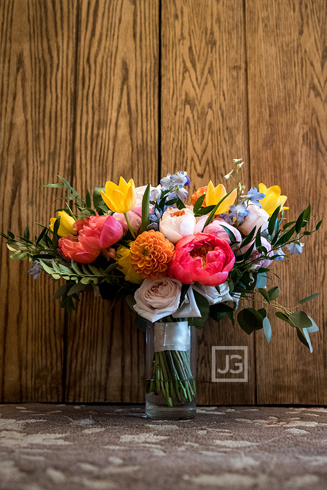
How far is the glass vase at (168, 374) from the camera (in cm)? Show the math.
Edges: (169, 317), (169, 419)
True span ≈ 20.2 cm
Apparent span = 419 - 317 = 102 px
Focal length ≈ 400 px
Depth = focal length * true span / apparent span = 400 * 20.2 / 102 = 79.2 cm
